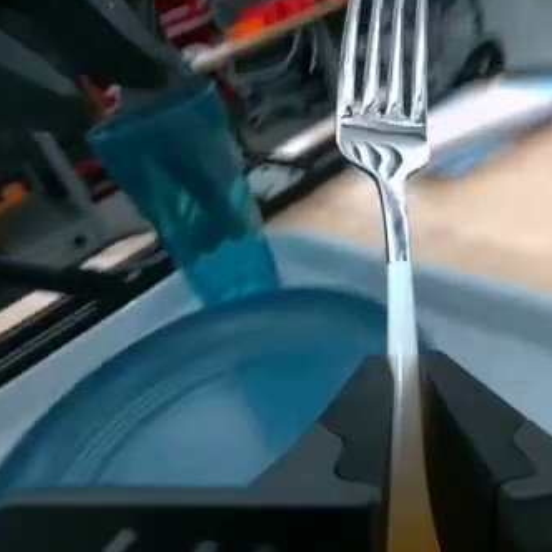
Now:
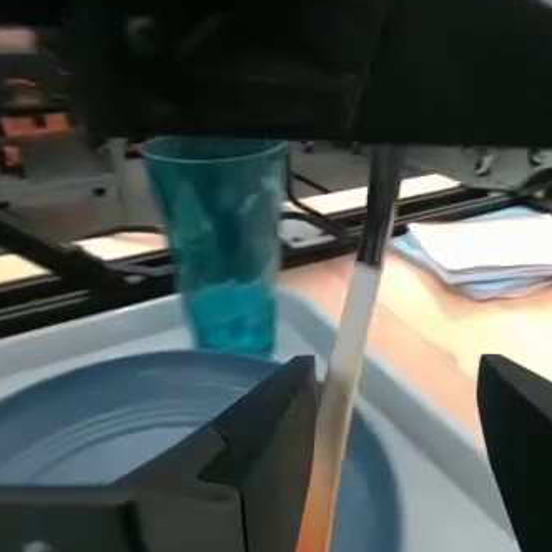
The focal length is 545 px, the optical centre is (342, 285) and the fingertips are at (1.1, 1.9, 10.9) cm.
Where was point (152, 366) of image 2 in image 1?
[174, 334]
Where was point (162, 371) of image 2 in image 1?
[185, 335]
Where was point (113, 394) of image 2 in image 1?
[149, 369]
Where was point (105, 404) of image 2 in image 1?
[144, 380]
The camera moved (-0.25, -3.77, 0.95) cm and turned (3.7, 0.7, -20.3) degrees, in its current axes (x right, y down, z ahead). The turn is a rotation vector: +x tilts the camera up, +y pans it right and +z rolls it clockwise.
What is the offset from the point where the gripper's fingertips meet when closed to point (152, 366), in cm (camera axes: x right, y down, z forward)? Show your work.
Match in image 1: (174, 334)
Lens distortion: small
Without the rotation = (174, 334) rotated by (-3.7, -0.7, 20.3) degrees = (153, 306)
Parallax in y = 306 - 366 = -60 px
Pixels from centre = 306 - 285 = 21 px
Depth = (focal length * move down - pixels from centre * move ahead) / parallax = (545 * (-3.77) - 21 * 0.95) / (-60) = (-2054.65 - 19.95) / (-60) = -2074.6 / (-60) = 34.6 cm
Right of the camera = (x - centre x) * depth / focal length = (152 - 342) * 34.6 / 545 = -12.1 cm
Down from the camera = (y - centre y) * depth / focal length = (366 - 285) * 34.6 / 545 = 5.1 cm
From the fingertips = (right, down, depth) - fingertips = (-12.1, 5.1, 34.6) - (1.1, 1.9, 10.9) = (-13.2, 3.2, 23.7) cm
Would the fingertips close on that exact spot? no
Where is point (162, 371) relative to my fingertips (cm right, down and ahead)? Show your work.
Match in image 1: (185, 335)
Lens distortion: small
Without the rotation = (185, 335) rotated by (-3.7, -0.7, 20.3) degrees = (163, 311)
Parallax in y = 311 - 371 = -60 px
Pixels from centre = 311 - 285 = 26 px
Depth = (focal length * move down - pixels from centre * move ahead) / parallax = (545 * (-3.77) - 26 * 0.95) / (-60) = (-2054.65 - 24.7) / (-60) = -2079.35 / (-60) = 34.7 cm
Right of the camera = (x - centre x) * depth / focal length = (162 - 342) * 34.7 / 545 = -11.5 cm
Down from the camera = (y - centre y) * depth / focal length = (371 - 285) * 34.7 / 545 = 5.5 cm
From the fingertips = (right, down, depth) - fingertips = (-11.5, 5.5, 34.7) - (1.1, 1.9, 10.9) = (-12.6, 3.6, 23.8) cm
Would the fingertips close on that exact spot? no
